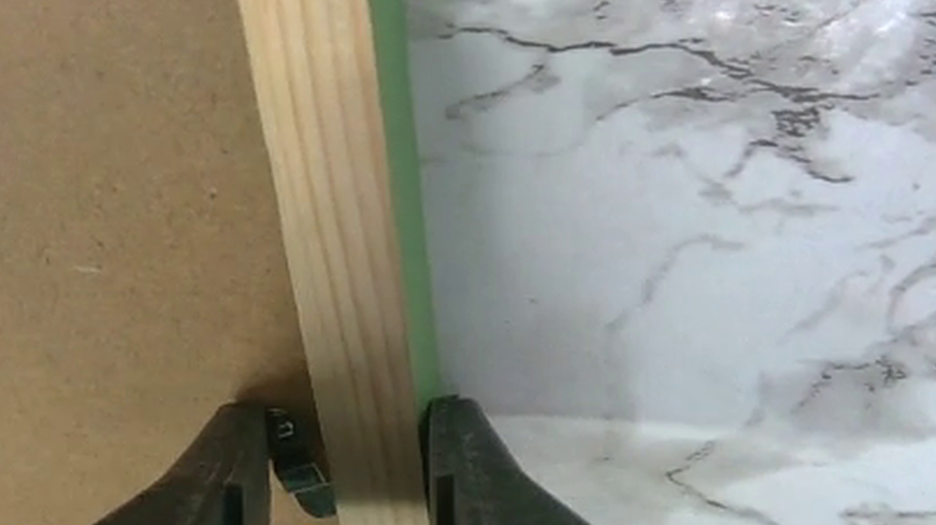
the marble left-right relation to gripper:
right
remaining stroke from the fingertips to the marble:
14 mm
